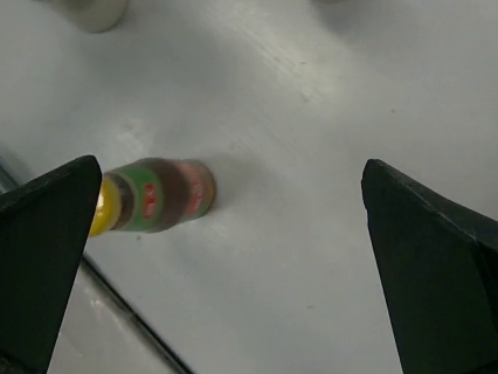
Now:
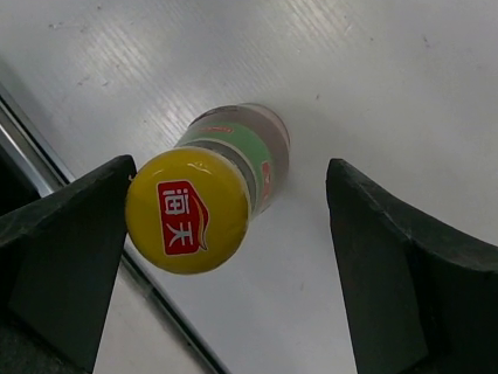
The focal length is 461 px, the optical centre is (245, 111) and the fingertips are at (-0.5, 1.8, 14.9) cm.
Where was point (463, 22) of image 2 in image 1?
[325, 78]
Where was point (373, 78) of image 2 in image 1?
[268, 128]
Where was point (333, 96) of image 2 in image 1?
[243, 145]
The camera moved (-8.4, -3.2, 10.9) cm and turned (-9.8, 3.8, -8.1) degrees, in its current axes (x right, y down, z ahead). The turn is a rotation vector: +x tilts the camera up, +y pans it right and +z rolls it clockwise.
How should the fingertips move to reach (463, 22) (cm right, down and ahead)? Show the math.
Same point in image 1: (325, 78)
Lens distortion: small
With the camera's turn undone = (325, 78) rotated by (9.8, -3.8, 8.1) degrees = (305, 8)
Parallax in x = 305 − 463 = -158 px
Pixels from centre = 305 − 245 = 60 px
Depth = (focal length × move right − pixels from centre × move ahead) / parallax = (461 × (-8.4) − 60 × 10.9) / (-158) = (-3872.4 − 654) / (-158) = -4526.4 / (-158) = 28.6 cm
Right of the camera = (x − centre x) × depth / focal length = (463 − 245) × 28.6 / 461 = 13.5 cm
Down from the camera = (y − centre y) × depth / focal length = (22 − 111) × 28.6 / 461 = -5.5 cm
From the fingertips = (right, down, depth) − fingertips = (13.5, -5.5, 28.6) − (-0.5, 1.8, 14.9) = (14.0, -7.3, 13.7) cm
Between the fingers? no
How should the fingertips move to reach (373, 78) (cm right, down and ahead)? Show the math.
Same point in image 1: (268, 128)
Lens distortion: small
With the camera's turn undone = (268, 128) rotated by (9.8, -3.8, 8.1) degrees = (240, 50)
Parallax in x = 240 − 373 = -133 px
Pixels from centre = 240 − 245 = -5 px
Depth = (focal length × move right − pixels from centre × move ahead) / parallax = (461 × (-8.4) − (-5) × 10.9) / (-133) = (-3872.4 − (-54.5)) / (-133) = -3817.9 / (-133) = 28.7 cm
Right of the camera = (x − centre x) × depth / focal length = (373 − 245) × 28.7 / 461 = 8.0 cm
Down from the camera = (y − centre y) × depth / focal length = (78 − 111) × 28.7 / 461 = -2.1 cm
From the fingertips = (right, down, depth) − fingertips = (8.0, -2.1, 28.7) − (-0.5, 1.8, 14.9) = (8.5, -3.9, 13.8) cm
Between the fingers? no
